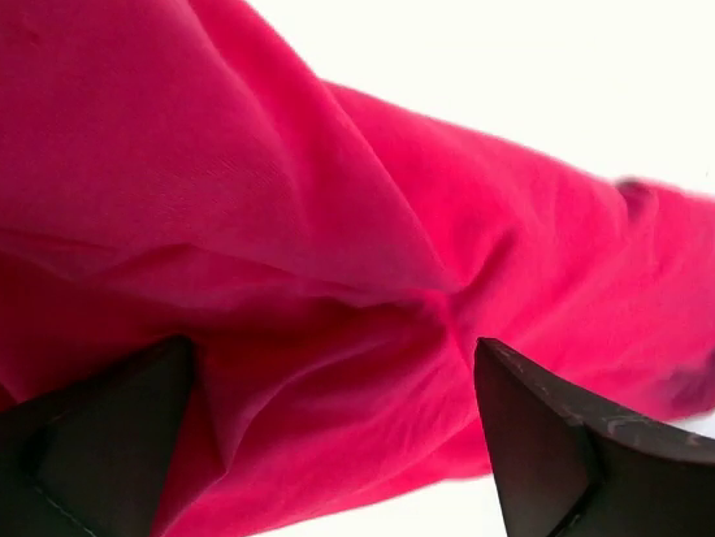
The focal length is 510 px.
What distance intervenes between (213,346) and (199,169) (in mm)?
53

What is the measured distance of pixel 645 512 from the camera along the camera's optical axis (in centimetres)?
6.2

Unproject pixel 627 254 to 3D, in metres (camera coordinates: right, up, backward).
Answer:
(0.120, 0.006, -0.228)

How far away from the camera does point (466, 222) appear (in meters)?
0.156

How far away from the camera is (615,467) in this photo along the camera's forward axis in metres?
0.069

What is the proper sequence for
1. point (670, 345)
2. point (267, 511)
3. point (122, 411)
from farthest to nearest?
point (670, 345)
point (267, 511)
point (122, 411)

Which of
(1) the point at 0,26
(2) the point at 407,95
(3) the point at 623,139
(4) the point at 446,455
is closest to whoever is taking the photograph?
(1) the point at 0,26

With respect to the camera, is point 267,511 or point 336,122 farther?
point 267,511

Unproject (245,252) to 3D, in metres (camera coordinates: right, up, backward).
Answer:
(-0.026, 0.004, -0.119)

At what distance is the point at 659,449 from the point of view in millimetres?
68

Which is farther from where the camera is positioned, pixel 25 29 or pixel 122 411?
pixel 122 411

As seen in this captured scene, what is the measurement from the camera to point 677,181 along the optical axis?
0.803ft

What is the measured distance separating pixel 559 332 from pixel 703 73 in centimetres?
12.1

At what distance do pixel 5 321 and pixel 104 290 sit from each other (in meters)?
0.020

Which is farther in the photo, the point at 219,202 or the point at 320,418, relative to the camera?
the point at 320,418

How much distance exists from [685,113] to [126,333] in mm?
231

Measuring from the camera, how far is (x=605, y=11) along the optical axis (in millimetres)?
164

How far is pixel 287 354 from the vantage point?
14.2 centimetres

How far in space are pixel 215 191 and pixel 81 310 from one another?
4.1cm

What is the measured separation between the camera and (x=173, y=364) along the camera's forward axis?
0.131 m

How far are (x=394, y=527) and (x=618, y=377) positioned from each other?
0.168m

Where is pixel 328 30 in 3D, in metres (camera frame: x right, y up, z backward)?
(-0.007, 0.056, -0.123)

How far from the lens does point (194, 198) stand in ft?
0.348
